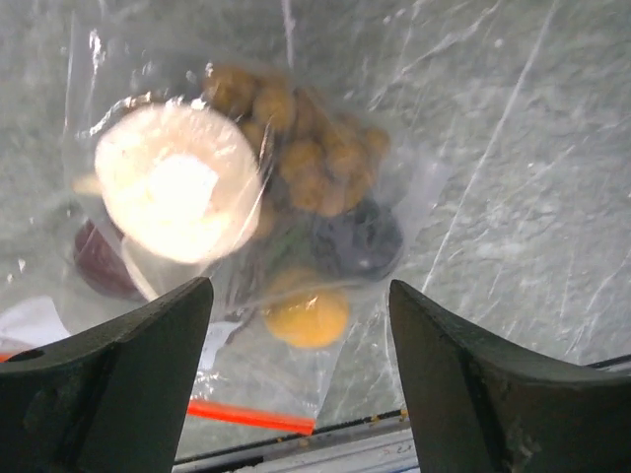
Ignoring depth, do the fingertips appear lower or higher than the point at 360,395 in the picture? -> higher
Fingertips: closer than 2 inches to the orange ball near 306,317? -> no
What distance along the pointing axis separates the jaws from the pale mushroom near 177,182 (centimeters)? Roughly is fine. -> approximately 5 centimeters
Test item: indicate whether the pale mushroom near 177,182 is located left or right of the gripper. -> left
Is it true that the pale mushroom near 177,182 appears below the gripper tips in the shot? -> no
